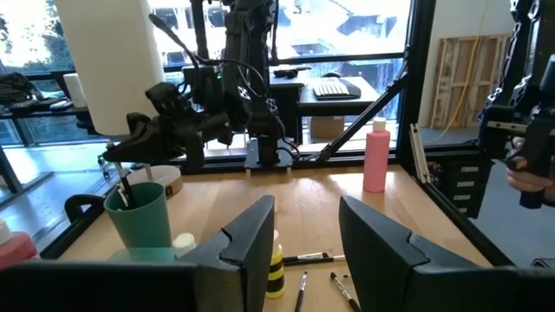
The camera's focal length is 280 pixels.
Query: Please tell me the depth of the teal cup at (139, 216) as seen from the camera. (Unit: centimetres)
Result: Around 39.8 cm
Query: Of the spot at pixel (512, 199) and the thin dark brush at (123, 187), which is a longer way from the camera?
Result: The spot at pixel (512, 199)
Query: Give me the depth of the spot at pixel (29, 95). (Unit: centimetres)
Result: Around 209.1 cm
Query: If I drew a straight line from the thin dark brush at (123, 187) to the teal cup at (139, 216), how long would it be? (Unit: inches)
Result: Around 3.0 in
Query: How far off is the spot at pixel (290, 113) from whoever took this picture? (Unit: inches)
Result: Around 45.1 in
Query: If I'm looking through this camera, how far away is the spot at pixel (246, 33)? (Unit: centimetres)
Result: Around 55.5 cm
